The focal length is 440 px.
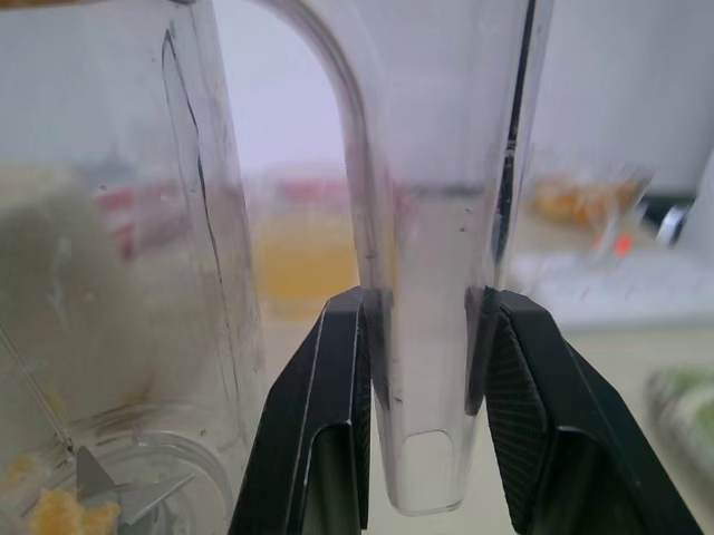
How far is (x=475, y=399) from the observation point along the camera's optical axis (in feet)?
0.289

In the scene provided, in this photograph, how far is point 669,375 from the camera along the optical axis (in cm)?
29.5

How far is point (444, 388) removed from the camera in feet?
0.280

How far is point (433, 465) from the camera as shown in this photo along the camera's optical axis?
0.330 ft

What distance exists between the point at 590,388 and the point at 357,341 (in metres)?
0.035

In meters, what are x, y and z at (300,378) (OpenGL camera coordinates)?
(-0.008, -0.016, -0.066)

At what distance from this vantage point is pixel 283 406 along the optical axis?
62 mm

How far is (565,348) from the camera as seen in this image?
0.070 metres

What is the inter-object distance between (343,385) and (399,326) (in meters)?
0.018

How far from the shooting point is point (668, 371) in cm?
29.9

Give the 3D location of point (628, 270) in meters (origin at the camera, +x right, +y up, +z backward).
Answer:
(0.241, 0.000, -0.385)

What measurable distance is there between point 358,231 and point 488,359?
3.4cm

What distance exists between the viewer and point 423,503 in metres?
0.109

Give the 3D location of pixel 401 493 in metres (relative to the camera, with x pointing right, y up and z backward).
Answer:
(0.011, -0.054, -0.106)

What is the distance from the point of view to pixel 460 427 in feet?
0.307
